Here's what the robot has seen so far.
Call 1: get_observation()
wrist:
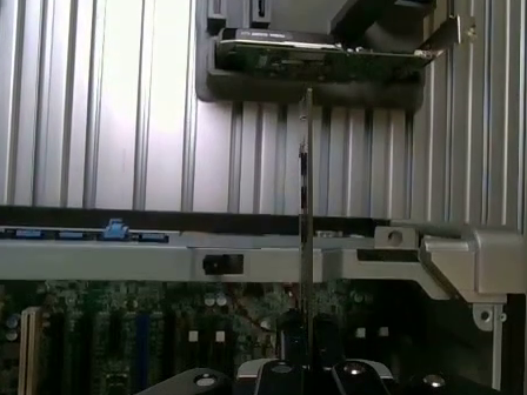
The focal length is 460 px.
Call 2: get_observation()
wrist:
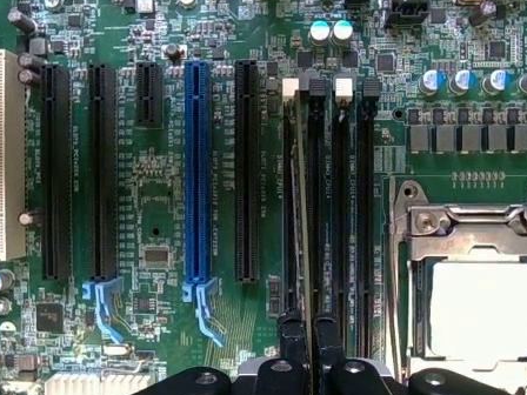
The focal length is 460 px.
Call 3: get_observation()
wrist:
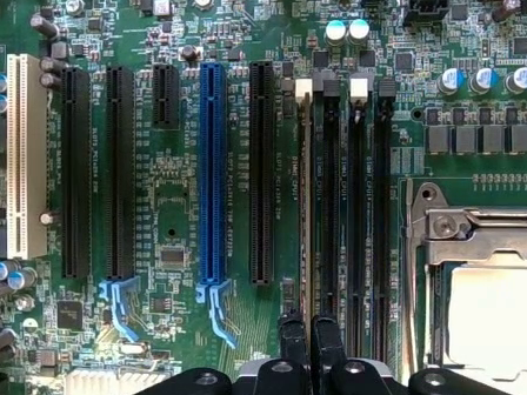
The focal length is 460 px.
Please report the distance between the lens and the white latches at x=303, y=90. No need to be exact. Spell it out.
Eighteen centimetres

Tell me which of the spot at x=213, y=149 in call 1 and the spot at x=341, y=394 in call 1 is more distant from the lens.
The spot at x=213, y=149 in call 1

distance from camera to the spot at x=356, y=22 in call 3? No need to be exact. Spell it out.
Eighteen centimetres

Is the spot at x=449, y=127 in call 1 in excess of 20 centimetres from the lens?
Yes

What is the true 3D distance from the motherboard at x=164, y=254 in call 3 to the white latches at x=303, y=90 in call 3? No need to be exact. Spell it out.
Nine centimetres

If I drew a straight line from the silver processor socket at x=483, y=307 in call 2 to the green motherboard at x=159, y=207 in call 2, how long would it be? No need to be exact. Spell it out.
Fourteen centimetres

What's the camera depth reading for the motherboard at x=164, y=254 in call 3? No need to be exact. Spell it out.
Twenty centimetres

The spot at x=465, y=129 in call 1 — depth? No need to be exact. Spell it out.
Forty-three centimetres

